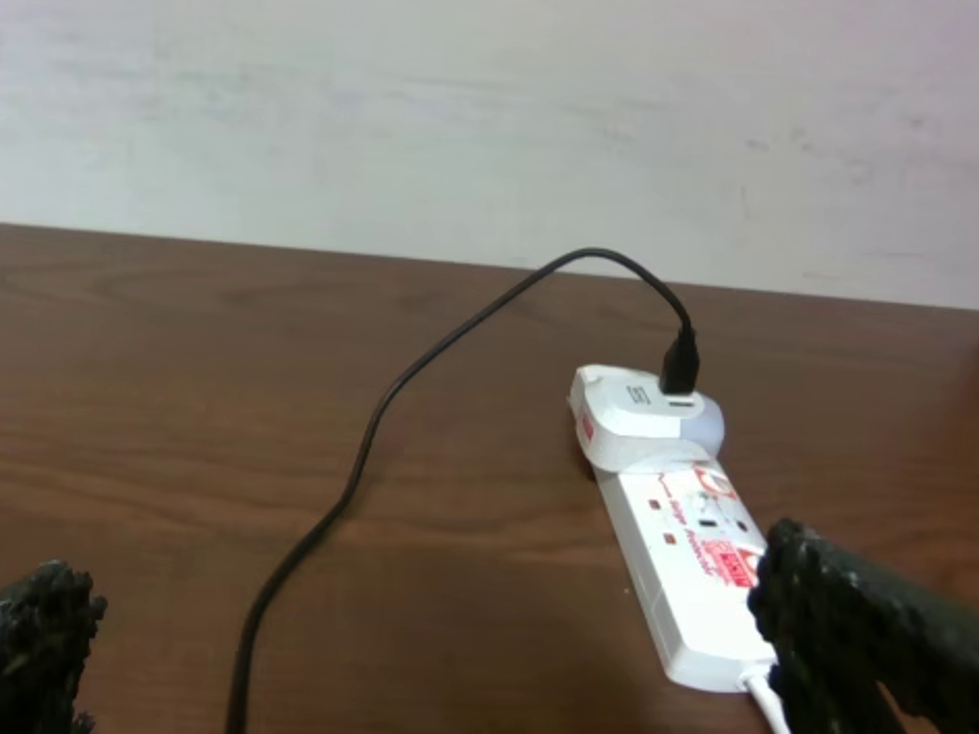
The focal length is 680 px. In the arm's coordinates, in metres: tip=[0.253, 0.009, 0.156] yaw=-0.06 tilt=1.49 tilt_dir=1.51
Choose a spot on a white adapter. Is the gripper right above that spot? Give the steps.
White adapter: pixel (650, 434)
Going straight down, the gripper lands: below the picture
Gap right in the picture ≈ 0.133 m
Gap up in the picture ≈ 0.208 m
Picture right, in the arm's axes = (cos(yaw), sin(yaw)) = (cos(-0.06), sin(-0.06)) = (0.998, -0.060)
Picture up, in the arm's axes = (-sin(yaw), cos(yaw)) = (0.060, 0.998)
Move = gap right · picture right + gap up · picture up = 0.133 · (0.998, -0.060) + 0.208 · (0.060, 0.998) = (0.145, 0.200) m
Target = tip + move = (0.253, 0.009) + (0.145, 0.200) = (0.398, 0.209) m
Length of the move = √(0.145² + 0.200²) = 0.247 m
Lined up (within 0.02 m)? 0.247 ≥ 0.02, so no
